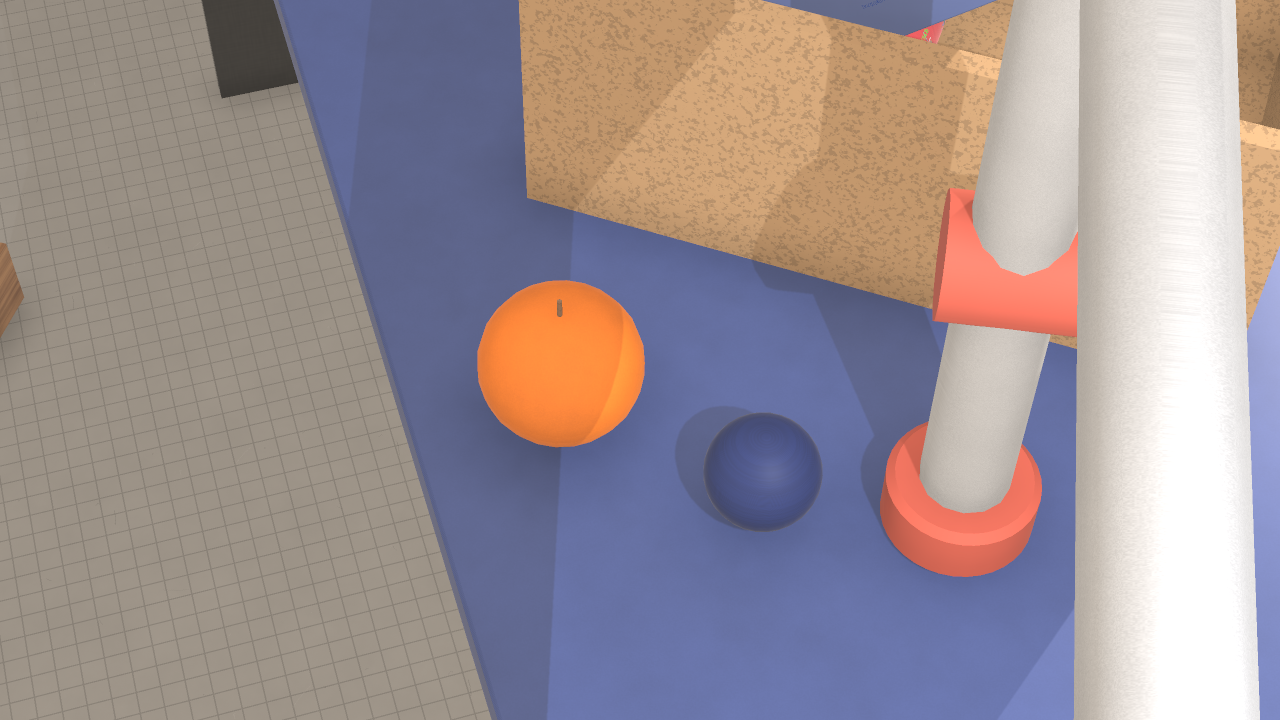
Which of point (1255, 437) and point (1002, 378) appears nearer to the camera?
point (1002, 378)

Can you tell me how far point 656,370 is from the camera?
3.549 feet

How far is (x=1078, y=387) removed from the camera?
0.542m

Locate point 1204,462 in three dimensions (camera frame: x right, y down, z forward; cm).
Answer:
(13.6, 2.5, 51.0)

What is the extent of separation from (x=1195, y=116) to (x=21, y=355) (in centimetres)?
167.6

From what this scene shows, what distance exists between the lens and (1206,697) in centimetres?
48.3

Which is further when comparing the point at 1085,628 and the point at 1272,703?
the point at 1272,703

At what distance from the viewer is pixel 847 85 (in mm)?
1008

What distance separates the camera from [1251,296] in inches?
40.25

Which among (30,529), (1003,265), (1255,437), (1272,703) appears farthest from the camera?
(30,529)

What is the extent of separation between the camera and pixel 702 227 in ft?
3.681

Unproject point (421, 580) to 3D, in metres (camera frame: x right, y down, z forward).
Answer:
(-0.196, 0.198, 1.907)

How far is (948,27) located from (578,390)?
1.238ft

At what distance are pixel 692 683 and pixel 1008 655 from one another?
14.7 centimetres

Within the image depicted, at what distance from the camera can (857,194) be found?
1062mm

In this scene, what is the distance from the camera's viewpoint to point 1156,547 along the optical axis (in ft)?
1.642

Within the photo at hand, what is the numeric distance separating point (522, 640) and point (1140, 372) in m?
0.509

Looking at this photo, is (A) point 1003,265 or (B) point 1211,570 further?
(A) point 1003,265

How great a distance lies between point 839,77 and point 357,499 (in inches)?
41.38

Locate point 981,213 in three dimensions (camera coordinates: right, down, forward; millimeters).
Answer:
(136, -58, 845)

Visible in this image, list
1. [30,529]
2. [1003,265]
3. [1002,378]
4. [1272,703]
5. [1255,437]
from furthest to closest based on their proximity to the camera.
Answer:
[30,529], [1255,437], [1272,703], [1002,378], [1003,265]

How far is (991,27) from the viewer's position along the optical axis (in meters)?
1.236

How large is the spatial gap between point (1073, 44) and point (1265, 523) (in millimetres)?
366
